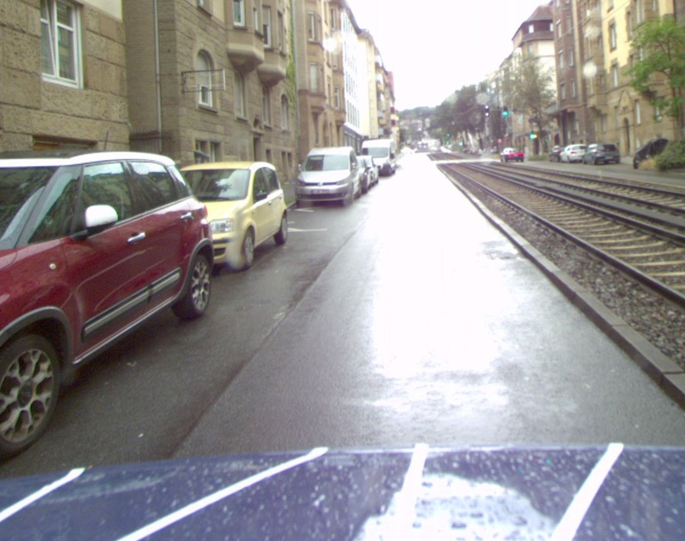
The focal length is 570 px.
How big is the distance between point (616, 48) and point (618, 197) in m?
31.8

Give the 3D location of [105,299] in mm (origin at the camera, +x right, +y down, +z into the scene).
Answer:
(-1603, 153, 4392)

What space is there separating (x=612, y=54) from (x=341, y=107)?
75.3 feet

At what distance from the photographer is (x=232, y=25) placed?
20.2m

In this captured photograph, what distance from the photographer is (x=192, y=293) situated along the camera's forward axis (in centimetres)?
603

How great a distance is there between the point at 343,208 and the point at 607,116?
3771 cm

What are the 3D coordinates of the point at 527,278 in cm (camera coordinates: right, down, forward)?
(240, 10, 727)

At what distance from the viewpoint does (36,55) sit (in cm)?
1067

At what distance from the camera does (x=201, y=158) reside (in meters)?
17.0

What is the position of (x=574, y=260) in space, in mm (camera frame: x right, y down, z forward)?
(3426, -140, 8177)

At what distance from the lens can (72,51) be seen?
39.2ft

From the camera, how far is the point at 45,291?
379 cm

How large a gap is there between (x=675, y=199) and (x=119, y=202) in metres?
14.4

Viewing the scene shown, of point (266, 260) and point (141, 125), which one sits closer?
point (266, 260)

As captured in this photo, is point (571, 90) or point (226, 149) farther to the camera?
point (571, 90)

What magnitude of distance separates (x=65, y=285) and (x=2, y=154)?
7482 mm

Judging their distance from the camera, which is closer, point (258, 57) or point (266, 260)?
point (266, 260)

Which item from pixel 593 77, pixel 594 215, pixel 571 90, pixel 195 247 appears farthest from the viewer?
pixel 571 90

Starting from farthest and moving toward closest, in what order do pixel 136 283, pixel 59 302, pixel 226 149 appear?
pixel 226 149 → pixel 136 283 → pixel 59 302

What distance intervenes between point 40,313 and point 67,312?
0.28 metres

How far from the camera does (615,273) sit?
22.3 feet

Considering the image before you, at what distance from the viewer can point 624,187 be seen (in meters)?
18.3

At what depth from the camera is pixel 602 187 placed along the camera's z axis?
65.2 ft
